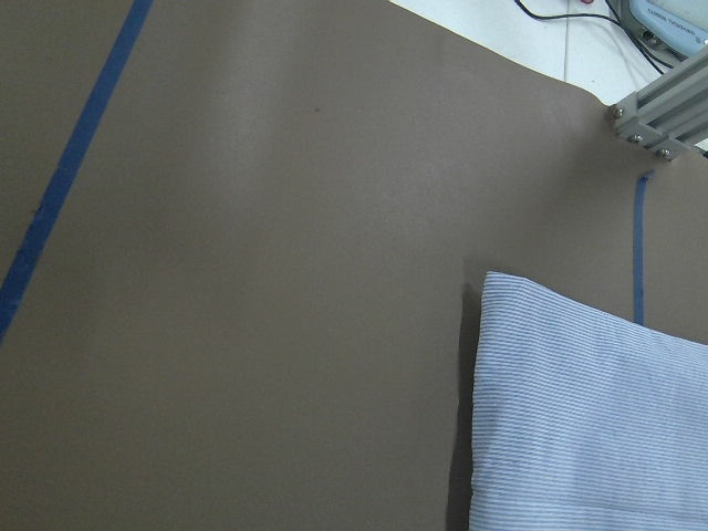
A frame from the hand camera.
For my depth test, please say which of the spot at pixel 58,287 and the spot at pixel 489,266 is the farther object. -> The spot at pixel 489,266 is further.
distance camera the spot at pixel 654,200
[cm] -> 43.3 cm, roughly.
What's the camera depth reading for the spot at pixel 582,209? [cm] -> About 40.0 cm.
Estimate the camera's range to the spot at pixel 384,51. [cm] -> Looks like 37.0 cm.
Please tell me the depth of the spot at pixel 284,280 as seen from the camera. [cm] -> Its depth is about 29.6 cm.
How far from the camera would you say the spot at pixel 333,403 is? [cm] -> The spot at pixel 333,403 sits about 28.7 cm away.
Can you measure the spot at pixel 582,209 to the spot at pixel 333,403? [cm] -> Close to 25.1 cm.
